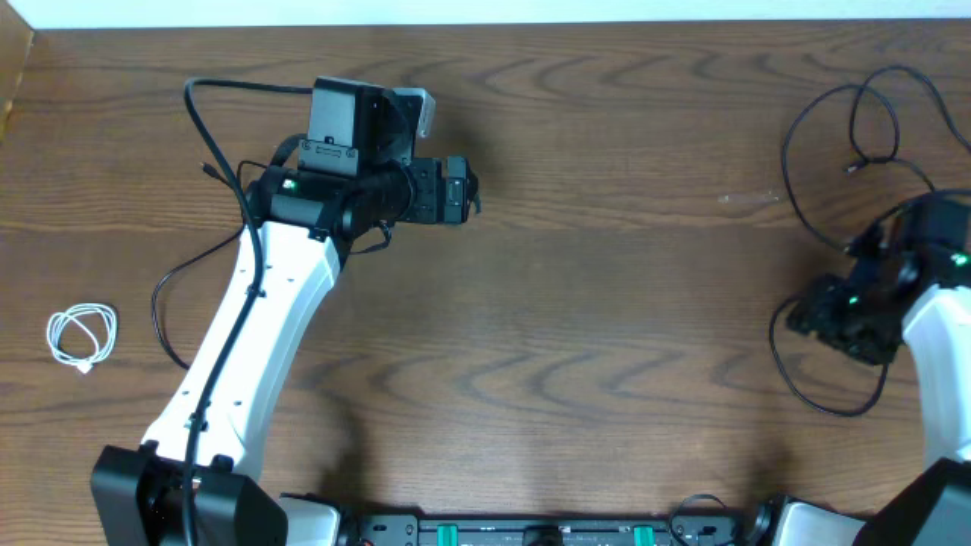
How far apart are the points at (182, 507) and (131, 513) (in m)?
0.046
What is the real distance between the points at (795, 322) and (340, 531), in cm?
52.8
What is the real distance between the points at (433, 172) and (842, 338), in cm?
45.7
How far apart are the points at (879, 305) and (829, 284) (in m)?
0.095
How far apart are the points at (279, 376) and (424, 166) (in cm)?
27.0
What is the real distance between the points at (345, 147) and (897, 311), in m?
0.478
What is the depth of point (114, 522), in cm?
42.0
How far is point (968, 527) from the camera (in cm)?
40.2
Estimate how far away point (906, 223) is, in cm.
64.9
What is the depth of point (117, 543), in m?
0.431
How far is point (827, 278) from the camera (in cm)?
73.4
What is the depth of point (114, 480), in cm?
40.2
